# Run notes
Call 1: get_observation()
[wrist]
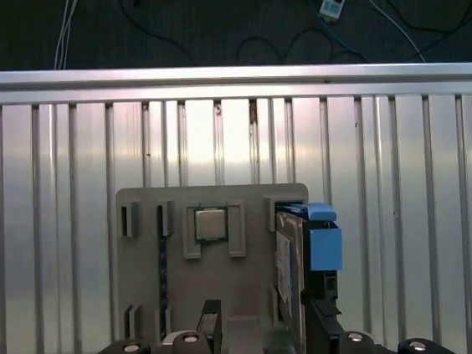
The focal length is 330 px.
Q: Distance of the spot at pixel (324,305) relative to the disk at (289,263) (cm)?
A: 11.5
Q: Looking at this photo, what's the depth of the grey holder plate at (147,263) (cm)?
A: 35.3
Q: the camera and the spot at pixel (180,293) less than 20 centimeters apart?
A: no
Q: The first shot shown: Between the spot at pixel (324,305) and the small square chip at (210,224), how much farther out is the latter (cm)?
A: 20.4
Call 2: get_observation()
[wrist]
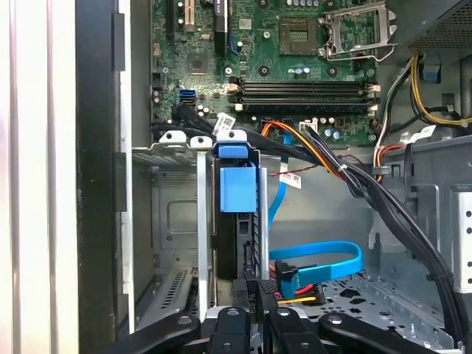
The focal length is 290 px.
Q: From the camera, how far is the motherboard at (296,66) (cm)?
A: 31.6
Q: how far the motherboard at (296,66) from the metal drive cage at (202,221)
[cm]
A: 22.4
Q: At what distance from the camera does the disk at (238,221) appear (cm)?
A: 17.5
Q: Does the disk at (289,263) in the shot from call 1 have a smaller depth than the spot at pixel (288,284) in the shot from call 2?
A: no
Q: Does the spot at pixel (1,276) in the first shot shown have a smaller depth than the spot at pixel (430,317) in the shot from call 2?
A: no
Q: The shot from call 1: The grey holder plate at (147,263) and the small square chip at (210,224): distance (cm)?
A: 8.0
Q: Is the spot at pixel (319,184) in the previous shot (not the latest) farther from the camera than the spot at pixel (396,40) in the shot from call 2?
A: yes
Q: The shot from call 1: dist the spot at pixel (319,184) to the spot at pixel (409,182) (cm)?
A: 10.5
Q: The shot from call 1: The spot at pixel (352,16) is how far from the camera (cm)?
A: 125.1
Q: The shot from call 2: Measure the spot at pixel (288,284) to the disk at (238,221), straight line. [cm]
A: 4.9
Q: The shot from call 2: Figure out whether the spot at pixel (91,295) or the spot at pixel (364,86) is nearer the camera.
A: spot at pixel (91,295)
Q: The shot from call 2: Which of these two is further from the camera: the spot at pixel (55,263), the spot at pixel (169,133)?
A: spot at pixel (55,263)
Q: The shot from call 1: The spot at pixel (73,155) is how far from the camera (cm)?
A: 37.1
